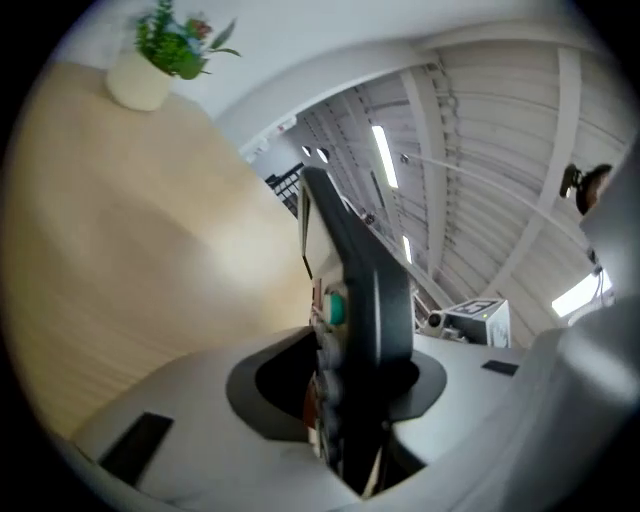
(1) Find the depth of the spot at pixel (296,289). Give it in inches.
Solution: 13.2 inches
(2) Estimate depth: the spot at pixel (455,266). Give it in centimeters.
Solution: 314.9 centimeters
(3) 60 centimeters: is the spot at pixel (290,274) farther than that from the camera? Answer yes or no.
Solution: No
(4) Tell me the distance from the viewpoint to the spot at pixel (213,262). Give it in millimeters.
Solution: 159 millimeters
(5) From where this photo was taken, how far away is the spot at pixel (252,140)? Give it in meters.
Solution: 0.912 meters
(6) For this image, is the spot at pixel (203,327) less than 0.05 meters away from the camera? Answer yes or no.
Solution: No
